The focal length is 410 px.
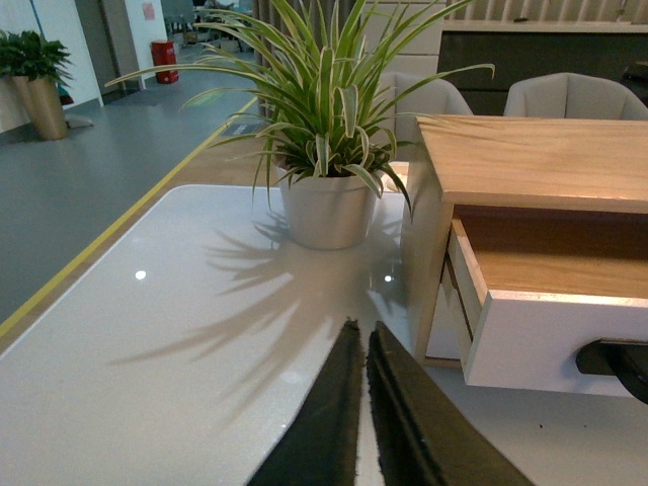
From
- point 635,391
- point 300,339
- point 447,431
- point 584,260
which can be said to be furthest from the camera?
point 300,339

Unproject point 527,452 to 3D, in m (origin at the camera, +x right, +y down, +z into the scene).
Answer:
(0.179, 0.179, 0.353)

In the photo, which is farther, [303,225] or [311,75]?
[303,225]

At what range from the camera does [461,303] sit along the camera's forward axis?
300 mm

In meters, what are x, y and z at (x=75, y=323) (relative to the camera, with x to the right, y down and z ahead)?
(-0.309, 0.093, 0.499)

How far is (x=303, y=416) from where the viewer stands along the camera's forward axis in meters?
0.07

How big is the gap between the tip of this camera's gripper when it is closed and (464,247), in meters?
0.23

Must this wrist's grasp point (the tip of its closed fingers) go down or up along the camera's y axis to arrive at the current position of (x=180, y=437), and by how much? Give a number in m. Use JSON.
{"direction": "down", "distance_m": 0.152}

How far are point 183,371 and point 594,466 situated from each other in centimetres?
39.8

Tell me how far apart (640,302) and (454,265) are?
124 mm

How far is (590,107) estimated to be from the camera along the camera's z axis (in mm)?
1136

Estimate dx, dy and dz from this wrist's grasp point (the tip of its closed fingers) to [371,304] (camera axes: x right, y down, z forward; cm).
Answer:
(5.3, 5.1, 42.8)

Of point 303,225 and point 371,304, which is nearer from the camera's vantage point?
point 371,304

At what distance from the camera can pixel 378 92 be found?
56.8 cm

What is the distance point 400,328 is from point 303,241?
22.7cm

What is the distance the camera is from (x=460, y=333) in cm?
29.2

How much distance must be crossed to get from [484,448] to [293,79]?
0.52m

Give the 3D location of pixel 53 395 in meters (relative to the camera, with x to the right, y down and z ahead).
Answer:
(-0.277, 0.150, 0.410)

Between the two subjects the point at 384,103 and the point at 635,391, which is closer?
the point at 635,391

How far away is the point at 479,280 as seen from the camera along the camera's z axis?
266mm

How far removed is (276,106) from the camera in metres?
0.55

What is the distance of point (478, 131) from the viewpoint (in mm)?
472

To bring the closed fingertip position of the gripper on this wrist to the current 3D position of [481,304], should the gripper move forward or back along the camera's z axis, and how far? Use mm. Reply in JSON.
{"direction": "forward", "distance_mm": 143}

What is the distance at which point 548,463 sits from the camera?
1.134 feet

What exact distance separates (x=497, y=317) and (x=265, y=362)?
283mm

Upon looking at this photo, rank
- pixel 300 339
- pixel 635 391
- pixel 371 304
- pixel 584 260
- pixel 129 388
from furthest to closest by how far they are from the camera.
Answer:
pixel 371 304
pixel 300 339
pixel 129 388
pixel 584 260
pixel 635 391

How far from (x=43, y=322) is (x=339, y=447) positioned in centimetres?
56.7
